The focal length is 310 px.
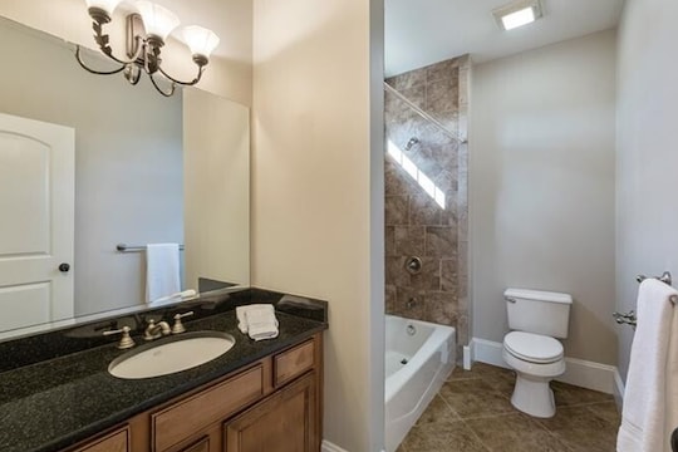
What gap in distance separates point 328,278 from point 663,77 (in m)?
1.71

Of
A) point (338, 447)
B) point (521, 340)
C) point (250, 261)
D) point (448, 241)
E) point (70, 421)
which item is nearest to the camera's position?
point (70, 421)

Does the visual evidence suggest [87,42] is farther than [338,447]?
No

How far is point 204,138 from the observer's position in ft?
5.54

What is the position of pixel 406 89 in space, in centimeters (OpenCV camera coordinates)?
(67, -137, 310)

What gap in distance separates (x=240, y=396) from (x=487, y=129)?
9.21ft

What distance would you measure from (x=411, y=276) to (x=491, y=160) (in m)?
1.29

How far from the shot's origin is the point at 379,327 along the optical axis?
155 cm

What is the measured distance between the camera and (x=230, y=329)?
1.50 m

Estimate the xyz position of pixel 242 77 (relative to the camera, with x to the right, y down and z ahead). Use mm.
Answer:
(-564, -879, 1830)

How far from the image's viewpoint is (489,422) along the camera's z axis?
2082 millimetres

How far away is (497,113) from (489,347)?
2.10m

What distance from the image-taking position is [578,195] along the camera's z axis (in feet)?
8.11

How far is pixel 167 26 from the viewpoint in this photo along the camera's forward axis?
53.1 inches

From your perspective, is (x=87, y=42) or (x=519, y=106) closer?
(x=87, y=42)

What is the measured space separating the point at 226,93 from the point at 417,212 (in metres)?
1.93

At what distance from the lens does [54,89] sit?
1.21 meters

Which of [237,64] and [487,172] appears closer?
[237,64]

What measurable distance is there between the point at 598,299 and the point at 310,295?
230 cm

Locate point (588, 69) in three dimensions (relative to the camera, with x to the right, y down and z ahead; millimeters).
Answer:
(1954, -1229, 2410)

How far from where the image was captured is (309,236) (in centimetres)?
165

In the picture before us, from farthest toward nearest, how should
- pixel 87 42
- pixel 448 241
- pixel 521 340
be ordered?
1. pixel 448 241
2. pixel 521 340
3. pixel 87 42

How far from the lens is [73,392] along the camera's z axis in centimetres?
97
